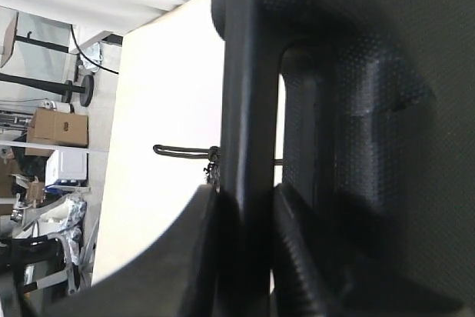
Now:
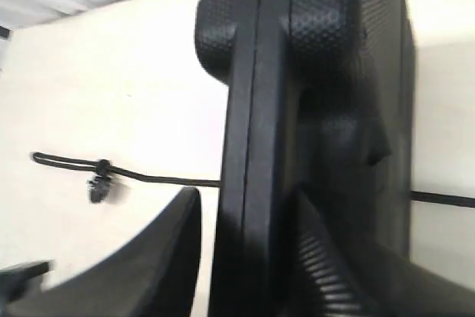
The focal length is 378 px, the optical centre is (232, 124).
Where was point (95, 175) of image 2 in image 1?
[209, 162]
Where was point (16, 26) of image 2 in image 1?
[127, 32]
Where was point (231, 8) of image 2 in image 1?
moved
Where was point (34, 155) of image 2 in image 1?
[154, 147]
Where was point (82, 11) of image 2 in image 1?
[179, 5]
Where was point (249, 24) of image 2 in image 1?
moved
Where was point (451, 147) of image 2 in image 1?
out of view
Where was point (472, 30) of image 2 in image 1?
out of view
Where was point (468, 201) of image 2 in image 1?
out of view
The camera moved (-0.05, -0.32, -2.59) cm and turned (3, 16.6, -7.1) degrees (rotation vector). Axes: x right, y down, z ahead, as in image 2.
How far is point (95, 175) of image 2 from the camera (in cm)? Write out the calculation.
In image 1: (209, 162)
Lens distortion: small
Corrected for the turn = (209, 162) rotated by (-3, -16.6, 7.1) degrees = (87, 175)
Disparity in x = 87 - 95 = -8 px, too small to triangulate
Estimated depth ≈ 49.2 cm
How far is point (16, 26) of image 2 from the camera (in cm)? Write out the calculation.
In image 1: (127, 32)
Lens distortion: small
Corrected for the turn = (127, 32) rotated by (-3, -16.6, 7.1) degrees = (11, 21)
Disparity in x = 11 - 16 = -5 px, too small to triangulate
Estimated depth ≈ 76.3 cm
